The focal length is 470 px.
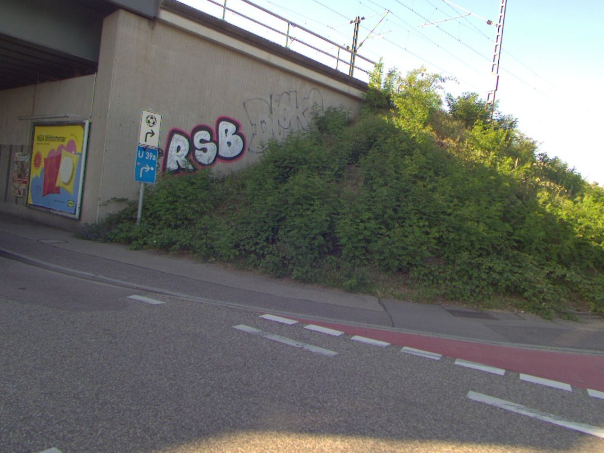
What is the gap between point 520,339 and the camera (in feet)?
24.2

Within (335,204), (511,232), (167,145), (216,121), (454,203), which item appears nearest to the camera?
(454,203)

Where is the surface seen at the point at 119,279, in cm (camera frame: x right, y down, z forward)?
(-331, 92, 854)

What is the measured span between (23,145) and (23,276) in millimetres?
10581

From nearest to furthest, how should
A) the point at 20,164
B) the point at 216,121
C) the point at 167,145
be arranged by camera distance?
the point at 167,145, the point at 216,121, the point at 20,164

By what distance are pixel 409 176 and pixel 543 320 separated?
4.57 metres

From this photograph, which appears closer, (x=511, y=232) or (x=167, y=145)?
(x=511, y=232)

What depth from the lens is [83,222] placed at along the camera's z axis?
13.4m

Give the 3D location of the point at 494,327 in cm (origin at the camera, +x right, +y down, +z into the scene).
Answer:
(336, 168, 803)

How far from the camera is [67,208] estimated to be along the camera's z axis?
1383cm

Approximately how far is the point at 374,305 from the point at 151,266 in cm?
459

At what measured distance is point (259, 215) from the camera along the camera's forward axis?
1178 cm

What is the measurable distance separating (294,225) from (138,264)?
348 centimetres

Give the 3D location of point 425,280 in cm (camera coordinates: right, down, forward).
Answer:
(262, 109, 981)

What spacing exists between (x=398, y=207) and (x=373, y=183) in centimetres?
154

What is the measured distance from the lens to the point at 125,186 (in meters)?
13.3

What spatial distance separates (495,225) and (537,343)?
4.47 meters

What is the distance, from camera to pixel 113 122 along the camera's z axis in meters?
12.8

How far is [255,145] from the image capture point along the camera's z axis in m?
16.1

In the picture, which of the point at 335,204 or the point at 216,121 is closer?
the point at 335,204

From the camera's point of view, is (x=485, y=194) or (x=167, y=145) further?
(x=167, y=145)

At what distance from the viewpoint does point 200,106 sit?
47.9 ft

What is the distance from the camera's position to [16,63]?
606 inches
